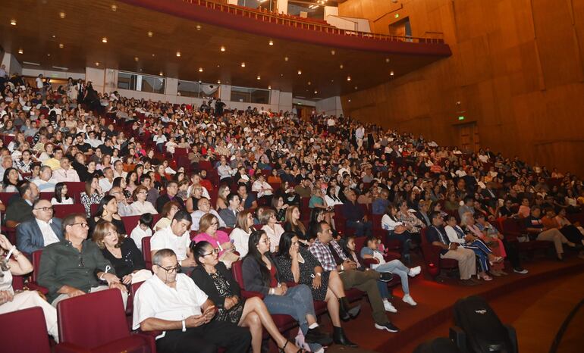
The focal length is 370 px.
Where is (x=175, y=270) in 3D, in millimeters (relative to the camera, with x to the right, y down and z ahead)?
(-717, 577, 2309)

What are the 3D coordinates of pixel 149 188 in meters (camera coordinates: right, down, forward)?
(-1.96, 0.17, 5.14)

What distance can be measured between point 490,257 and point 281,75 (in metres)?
11.5

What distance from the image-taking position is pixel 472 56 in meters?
12.2

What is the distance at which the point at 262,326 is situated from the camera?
8.76ft

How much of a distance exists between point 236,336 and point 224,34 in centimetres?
976

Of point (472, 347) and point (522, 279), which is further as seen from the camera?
point (522, 279)

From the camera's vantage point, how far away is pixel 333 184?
7.21 metres

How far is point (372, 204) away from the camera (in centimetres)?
684

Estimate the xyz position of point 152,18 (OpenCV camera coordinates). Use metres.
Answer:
(-3.49, -3.97, 9.40)

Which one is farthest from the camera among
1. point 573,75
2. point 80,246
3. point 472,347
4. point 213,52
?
point 213,52

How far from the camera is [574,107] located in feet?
33.2

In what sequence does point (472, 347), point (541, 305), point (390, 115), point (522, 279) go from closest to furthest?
1. point (472, 347)
2. point (541, 305)
3. point (522, 279)
4. point (390, 115)

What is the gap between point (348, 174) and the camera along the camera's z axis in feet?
26.2

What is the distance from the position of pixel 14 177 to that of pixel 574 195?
36.0ft

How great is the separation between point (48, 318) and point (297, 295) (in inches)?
63.1

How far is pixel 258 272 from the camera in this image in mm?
2898

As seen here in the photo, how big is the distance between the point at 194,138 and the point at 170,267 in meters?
7.56

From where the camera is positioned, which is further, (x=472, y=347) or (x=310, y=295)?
(x=310, y=295)

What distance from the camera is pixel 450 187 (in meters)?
8.38

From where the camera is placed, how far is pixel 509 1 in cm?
1109

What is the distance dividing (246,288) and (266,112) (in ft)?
42.8

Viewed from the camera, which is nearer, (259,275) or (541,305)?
(259,275)
